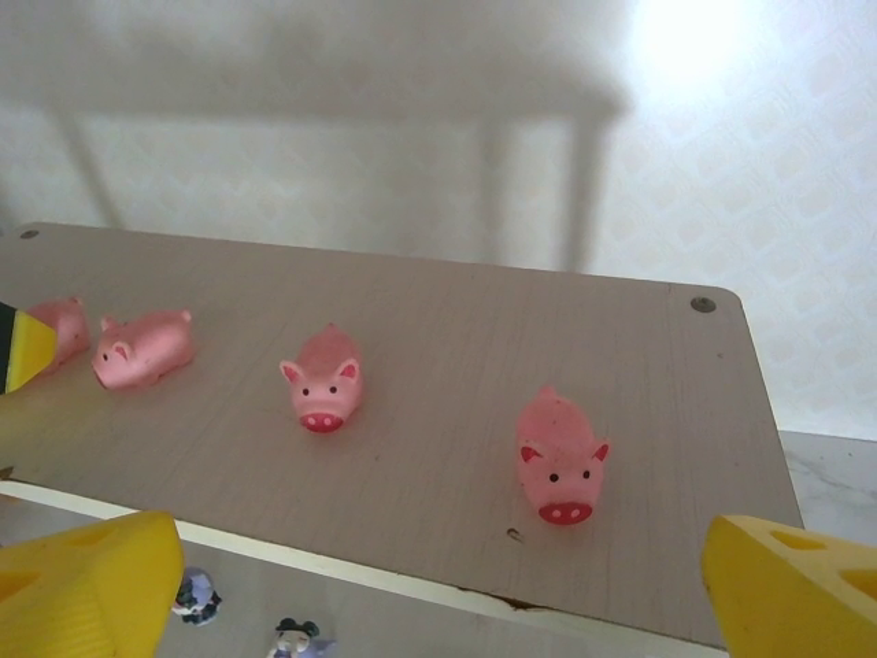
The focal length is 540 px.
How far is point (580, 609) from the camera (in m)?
0.17
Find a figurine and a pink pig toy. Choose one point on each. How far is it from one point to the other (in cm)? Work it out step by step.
Figurine: at (196, 603), depth ≈ 42.2 cm
Pink pig toy: at (562, 455), depth ≈ 18.4 cm
Gap across the image ≈ 28.9 cm
Depth gap = 42.2 − 18.4 = 23.8 cm
Straight-line distance = √(gap across the image² + depth gap²) = √(28.9² + 23.8²) = 37.4 cm
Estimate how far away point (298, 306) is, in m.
0.31
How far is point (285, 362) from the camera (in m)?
0.22
